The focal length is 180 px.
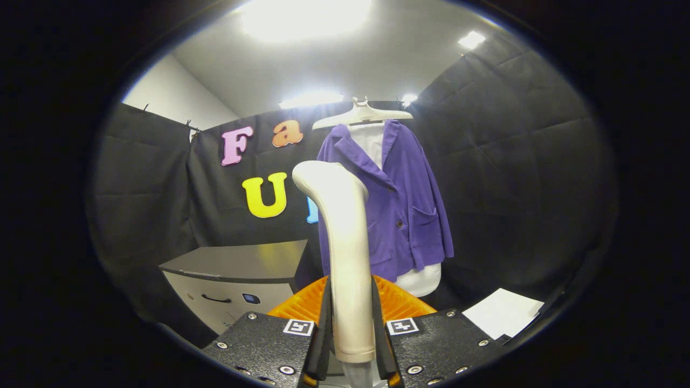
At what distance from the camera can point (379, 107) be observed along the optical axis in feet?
4.085

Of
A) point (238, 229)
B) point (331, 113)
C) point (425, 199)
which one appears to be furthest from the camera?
point (331, 113)

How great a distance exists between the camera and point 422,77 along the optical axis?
74.71 inches

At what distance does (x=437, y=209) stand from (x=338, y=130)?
17.76 inches

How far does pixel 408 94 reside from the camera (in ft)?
8.246

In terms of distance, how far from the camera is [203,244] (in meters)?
0.866

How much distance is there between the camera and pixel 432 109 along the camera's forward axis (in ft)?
3.132

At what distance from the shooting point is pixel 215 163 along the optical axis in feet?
3.100

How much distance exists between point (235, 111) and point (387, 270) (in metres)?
3.234

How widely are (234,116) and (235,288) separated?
3093mm

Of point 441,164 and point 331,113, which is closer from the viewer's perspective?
point 441,164

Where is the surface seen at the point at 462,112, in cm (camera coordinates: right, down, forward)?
(61.4, -55.6, 70.3)

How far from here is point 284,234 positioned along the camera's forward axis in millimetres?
1023

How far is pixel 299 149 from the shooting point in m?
1.093

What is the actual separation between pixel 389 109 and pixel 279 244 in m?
1.377

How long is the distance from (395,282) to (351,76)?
2.718 m

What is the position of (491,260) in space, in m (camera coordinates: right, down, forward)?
(0.722, 0.348, 0.630)

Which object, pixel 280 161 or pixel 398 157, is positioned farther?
pixel 280 161

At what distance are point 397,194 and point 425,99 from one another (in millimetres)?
1019

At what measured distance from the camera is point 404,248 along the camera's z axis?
50.6 centimetres

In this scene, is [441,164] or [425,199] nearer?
[425,199]

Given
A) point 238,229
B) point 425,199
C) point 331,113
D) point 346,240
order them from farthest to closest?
point 331,113 → point 238,229 → point 425,199 → point 346,240

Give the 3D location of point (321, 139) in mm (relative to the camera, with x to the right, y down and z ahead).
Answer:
(-196, -475, 1122)
